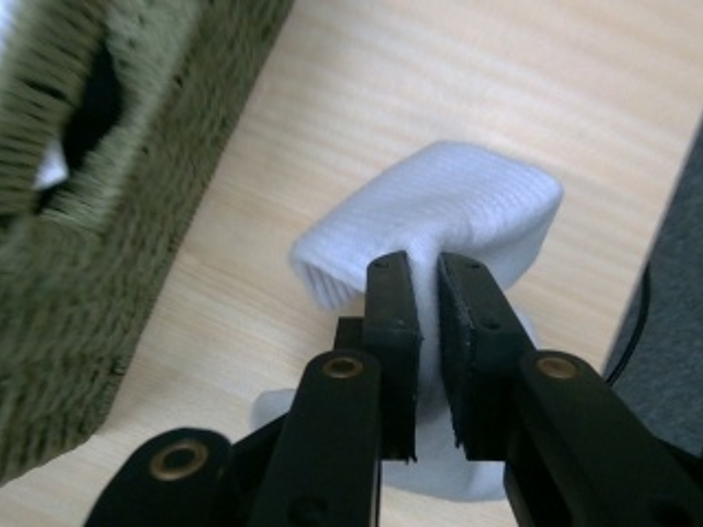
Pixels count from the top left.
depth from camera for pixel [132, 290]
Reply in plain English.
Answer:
In camera coordinates, pixel [132, 290] has a depth of 19.2 cm.
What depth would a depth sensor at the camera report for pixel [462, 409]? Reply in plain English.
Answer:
Along the camera's viewing axis, pixel [462, 409] is 8.0 cm out.
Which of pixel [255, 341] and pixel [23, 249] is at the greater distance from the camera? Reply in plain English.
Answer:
Of pixel [255, 341] and pixel [23, 249], the more remote from the camera is pixel [255, 341].
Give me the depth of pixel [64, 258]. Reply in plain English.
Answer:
From where the picture was taken, pixel [64, 258] is about 14.3 cm away.
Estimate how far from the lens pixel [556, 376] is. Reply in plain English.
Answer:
Pixel [556, 376] has a depth from the camera of 6.8 cm.
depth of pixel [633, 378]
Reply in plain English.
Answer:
The camera is separated from pixel [633, 378] by 85.1 cm.
